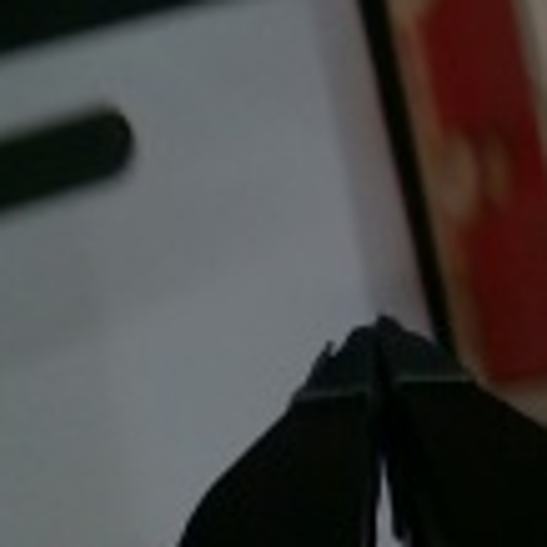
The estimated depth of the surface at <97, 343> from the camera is 11.4 inches.
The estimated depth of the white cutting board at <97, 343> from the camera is 11.4 inches.
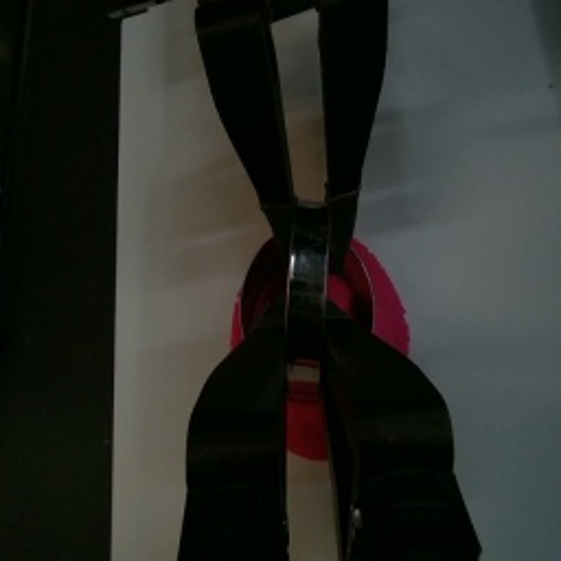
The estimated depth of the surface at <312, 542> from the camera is 6.1 inches.
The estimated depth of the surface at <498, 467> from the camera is 5.8 inches.
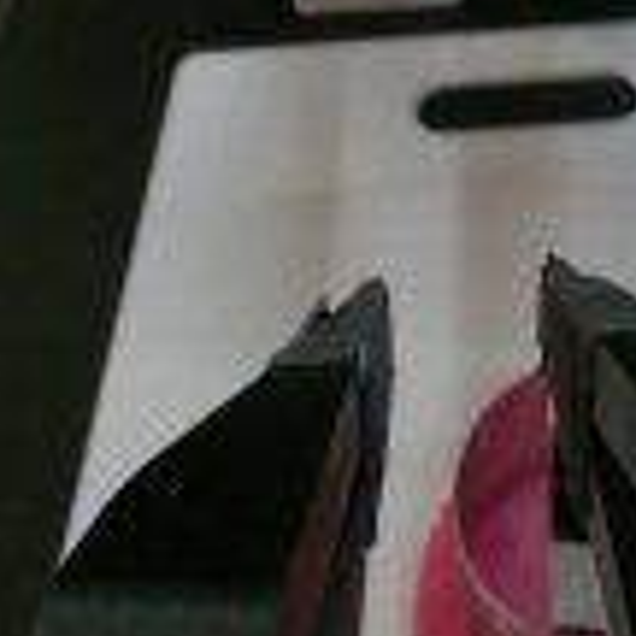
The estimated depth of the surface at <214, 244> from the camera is 13.0 inches.
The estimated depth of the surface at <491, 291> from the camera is 11.8 inches.
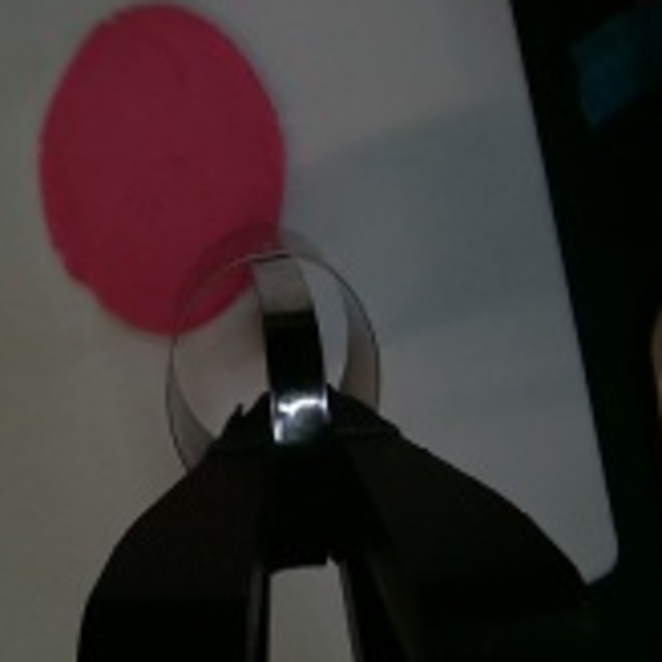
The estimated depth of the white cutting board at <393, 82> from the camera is 9.2 inches.
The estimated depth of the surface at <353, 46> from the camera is 9.0 inches.
